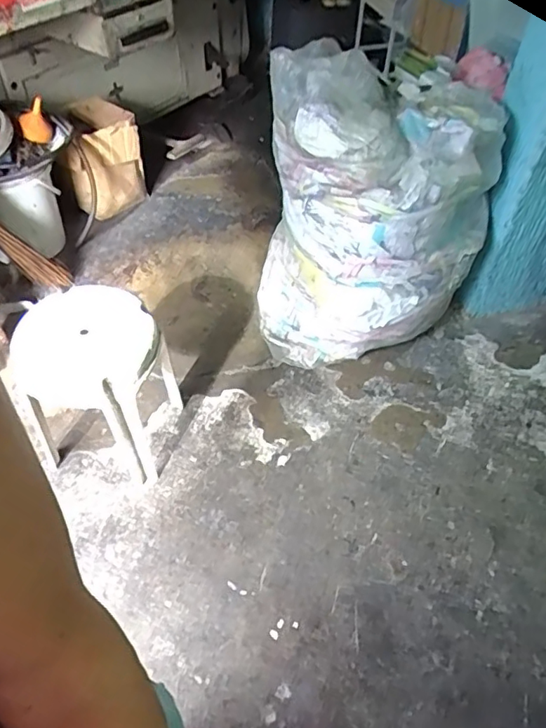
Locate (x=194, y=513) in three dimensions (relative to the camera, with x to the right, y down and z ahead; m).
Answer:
(-0.216, 0.412, 1.524)

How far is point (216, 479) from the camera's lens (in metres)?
1.588

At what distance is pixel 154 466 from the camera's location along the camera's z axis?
62.35 inches

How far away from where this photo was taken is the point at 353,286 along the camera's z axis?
173.3 cm

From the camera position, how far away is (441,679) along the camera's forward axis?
1.265m

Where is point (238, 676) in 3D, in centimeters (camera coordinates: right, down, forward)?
(-7.9, 70.8, 124.9)

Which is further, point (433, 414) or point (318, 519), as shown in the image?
point (433, 414)

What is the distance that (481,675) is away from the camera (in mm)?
1275

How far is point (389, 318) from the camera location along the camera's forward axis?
178.7cm

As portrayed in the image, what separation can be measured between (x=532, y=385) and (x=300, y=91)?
1.199m

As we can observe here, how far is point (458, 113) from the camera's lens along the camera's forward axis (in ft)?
4.931

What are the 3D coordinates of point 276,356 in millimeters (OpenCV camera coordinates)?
(11, -26, 1932)

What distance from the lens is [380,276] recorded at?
5.478ft

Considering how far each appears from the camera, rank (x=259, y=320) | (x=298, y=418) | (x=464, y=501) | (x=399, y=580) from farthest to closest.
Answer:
(x=259, y=320) > (x=298, y=418) > (x=464, y=501) > (x=399, y=580)

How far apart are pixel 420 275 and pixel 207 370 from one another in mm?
746

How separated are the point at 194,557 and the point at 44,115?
166.0cm

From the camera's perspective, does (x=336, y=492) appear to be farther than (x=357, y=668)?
Yes

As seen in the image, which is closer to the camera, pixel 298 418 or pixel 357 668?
pixel 357 668

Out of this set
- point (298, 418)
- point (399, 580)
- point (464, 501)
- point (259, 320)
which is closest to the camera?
point (399, 580)

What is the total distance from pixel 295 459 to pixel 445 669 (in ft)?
2.158

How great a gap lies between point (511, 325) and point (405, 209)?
0.797 m

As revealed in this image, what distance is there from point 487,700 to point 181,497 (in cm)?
88.8

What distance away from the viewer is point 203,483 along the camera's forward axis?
1.581m
